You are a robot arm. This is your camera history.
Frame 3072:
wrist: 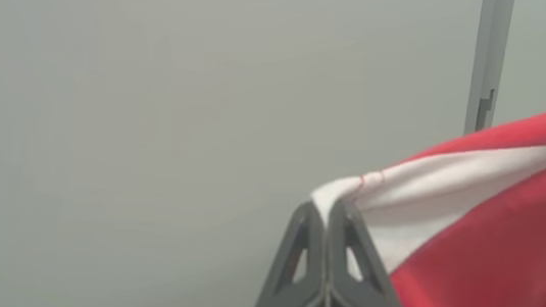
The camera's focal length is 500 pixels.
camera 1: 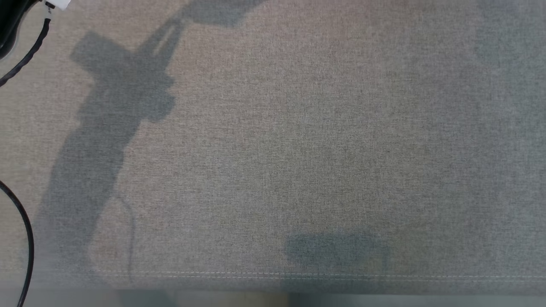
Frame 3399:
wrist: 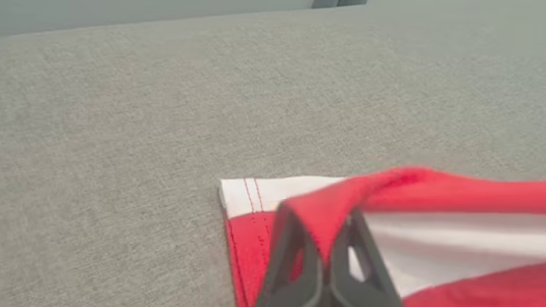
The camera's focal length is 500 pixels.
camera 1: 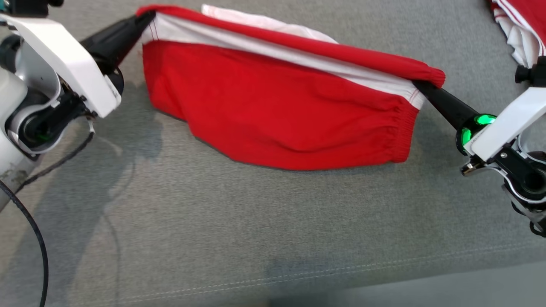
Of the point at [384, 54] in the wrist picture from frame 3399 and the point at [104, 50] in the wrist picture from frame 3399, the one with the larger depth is the point at [384, 54] in the wrist picture from frame 3399.
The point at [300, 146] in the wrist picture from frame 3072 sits 590 millimeters from the camera.
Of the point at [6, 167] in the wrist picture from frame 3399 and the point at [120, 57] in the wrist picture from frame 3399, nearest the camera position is the point at [6, 167] in the wrist picture from frame 3399.
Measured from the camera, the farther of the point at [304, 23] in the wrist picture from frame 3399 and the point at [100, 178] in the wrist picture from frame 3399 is the point at [304, 23] in the wrist picture from frame 3399.
